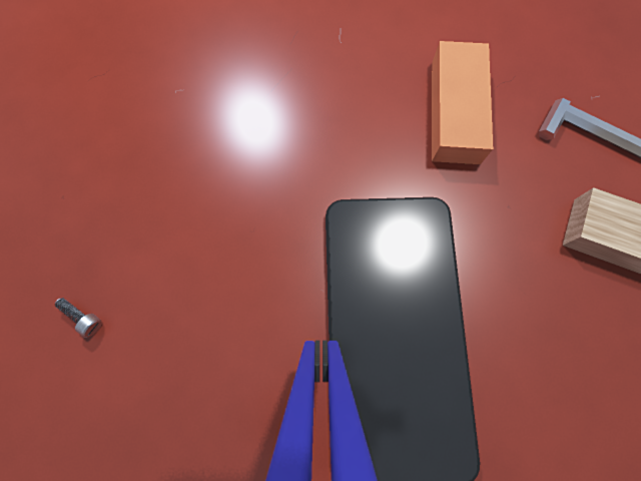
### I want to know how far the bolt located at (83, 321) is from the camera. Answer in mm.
Approximately 208 mm.

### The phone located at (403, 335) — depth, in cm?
Approximately 20.6 cm.

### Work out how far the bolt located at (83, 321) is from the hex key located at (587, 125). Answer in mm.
Approximately 299 mm.

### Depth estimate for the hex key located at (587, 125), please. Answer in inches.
Approximately 9.4 in.

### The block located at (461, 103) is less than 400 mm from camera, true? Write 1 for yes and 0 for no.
1

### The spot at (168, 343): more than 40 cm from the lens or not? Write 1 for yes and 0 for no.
0

